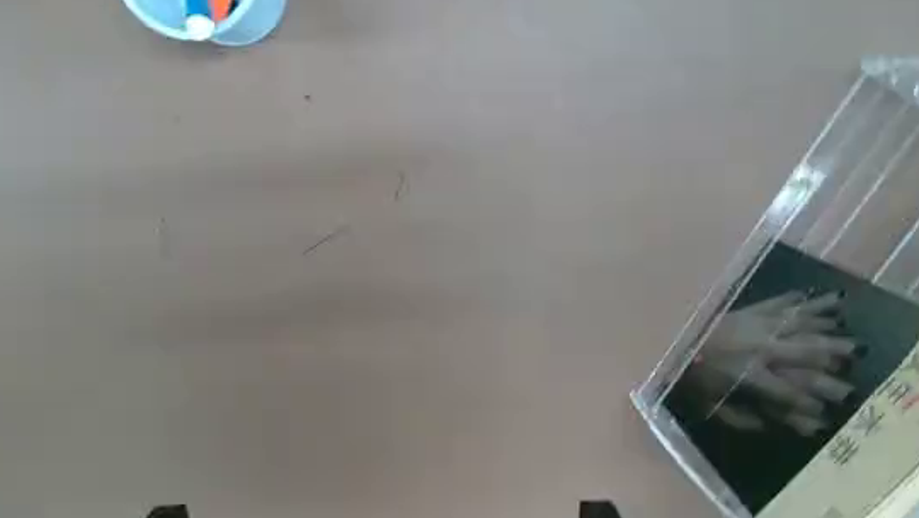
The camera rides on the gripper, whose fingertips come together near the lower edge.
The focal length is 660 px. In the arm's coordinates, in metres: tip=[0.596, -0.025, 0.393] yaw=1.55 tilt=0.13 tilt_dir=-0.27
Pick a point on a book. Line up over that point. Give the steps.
Book: pixel (821, 396)
Spot straight below the gripper: (434, 226)
Error right in the image ≈ 0.250 m
Error up in the image ≈ -0.089 m
Image right, in the arm's axes = (cos(yaw), sin(yaw)) = (cos(1.55), sin(1.55)) = (0.021, 1.000)
Image up, in the arm's axes = (-sin(yaw), cos(yaw)) = (-1.000, 0.021)
Move = error right × image right + error up × image up = 0.250 × (0.021, 1.000) + (-0.089) × (-1.000, 0.021) = (0.094, 0.248) m
Goal = tip + move = (0.596, -0.025) + (0.094, 0.248) = (0.690, 0.223) m
Length of the move = √(0.094² + 0.248²) = 0.265 m
Already lined up (within 0.02 m)? 0.265 ≥ 0.02, so no
